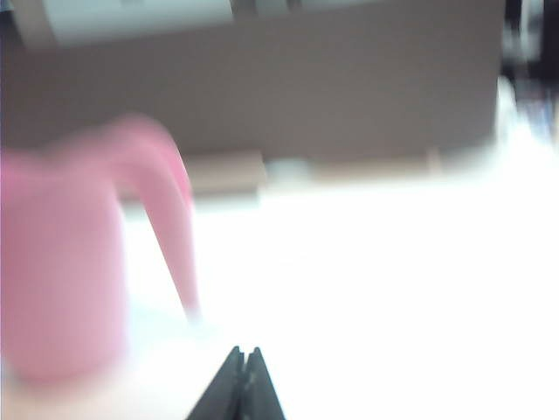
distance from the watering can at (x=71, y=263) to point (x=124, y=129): 534 millimeters
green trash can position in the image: Green trash can not visible
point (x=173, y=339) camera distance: 369 millimeters
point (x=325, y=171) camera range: 768 millimeters
